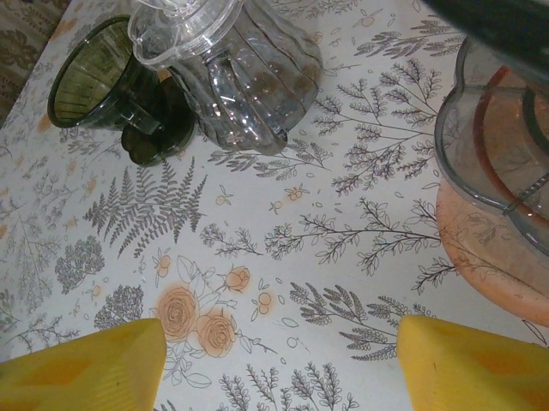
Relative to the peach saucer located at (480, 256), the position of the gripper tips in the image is lower.
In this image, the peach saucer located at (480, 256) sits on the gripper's right.
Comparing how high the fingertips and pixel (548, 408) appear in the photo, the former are higher.
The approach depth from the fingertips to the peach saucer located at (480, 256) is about 7 centimeters.
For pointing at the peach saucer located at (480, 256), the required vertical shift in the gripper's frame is down.
